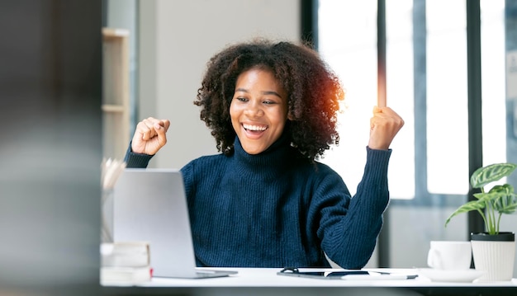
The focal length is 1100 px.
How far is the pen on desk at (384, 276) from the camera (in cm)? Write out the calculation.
Endpoints: (342, 276), (418, 275)
Real span ≈ 17.1 cm
Apparent span = √((418 - 342)² + (276 - 275)²) = 76 px
Depth = focal length × real span / apparent span = 1100 × 17.1 / 76 = 247.5 cm
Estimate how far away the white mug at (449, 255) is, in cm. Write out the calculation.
Endpoints: (427, 255), (471, 255)
Real span ≈ 10.4 cm
Apparent span = 471 - 427 = 44 px
Depth = focal length × real span / apparent span = 1100 × 10.4 / 44 = 260.0 cm
